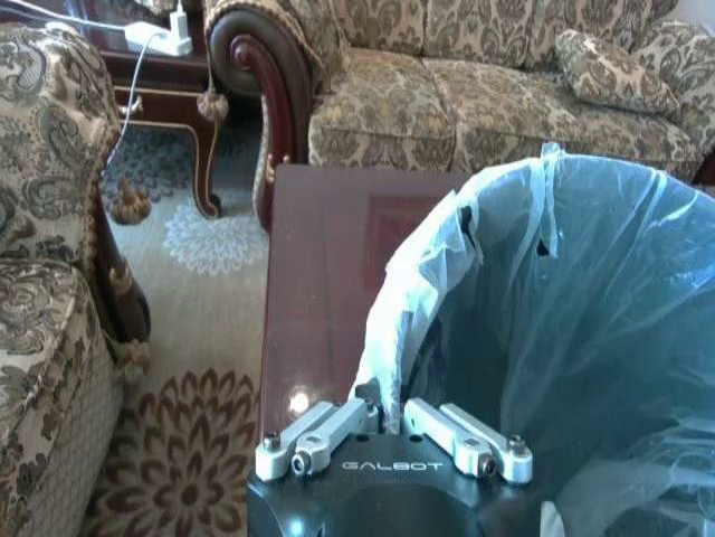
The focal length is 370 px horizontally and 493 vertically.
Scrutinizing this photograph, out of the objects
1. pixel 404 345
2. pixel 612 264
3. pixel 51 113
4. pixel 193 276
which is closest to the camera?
pixel 404 345

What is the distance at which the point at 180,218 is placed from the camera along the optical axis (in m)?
1.45

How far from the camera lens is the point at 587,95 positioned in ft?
4.98

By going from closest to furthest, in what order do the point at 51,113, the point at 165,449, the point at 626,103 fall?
1. the point at 51,113
2. the point at 165,449
3. the point at 626,103

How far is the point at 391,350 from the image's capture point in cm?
19.2

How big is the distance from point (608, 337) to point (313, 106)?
1.18 metres

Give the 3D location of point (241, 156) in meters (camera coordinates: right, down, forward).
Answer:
(-0.559, -0.398, 1.685)

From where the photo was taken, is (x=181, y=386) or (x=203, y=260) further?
(x=203, y=260)

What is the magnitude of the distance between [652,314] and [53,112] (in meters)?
0.91

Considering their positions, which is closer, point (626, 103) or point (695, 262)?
point (695, 262)

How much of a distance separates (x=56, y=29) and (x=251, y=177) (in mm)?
895

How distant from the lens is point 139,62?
3.821ft

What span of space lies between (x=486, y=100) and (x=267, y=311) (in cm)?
115.7

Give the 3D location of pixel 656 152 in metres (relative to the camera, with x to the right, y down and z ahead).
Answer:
(1.170, -0.350, 1.433)

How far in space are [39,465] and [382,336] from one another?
0.66 metres

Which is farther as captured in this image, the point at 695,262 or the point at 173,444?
the point at 173,444

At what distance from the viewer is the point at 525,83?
5.274 feet

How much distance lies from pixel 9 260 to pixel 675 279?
961mm

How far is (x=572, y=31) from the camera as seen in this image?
66.94 inches

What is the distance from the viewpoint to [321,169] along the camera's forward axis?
897mm

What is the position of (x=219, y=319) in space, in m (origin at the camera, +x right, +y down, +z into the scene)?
(-0.473, 0.122, 1.203)

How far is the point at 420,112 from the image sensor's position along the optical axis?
4.291 ft

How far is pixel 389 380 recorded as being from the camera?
18.8cm
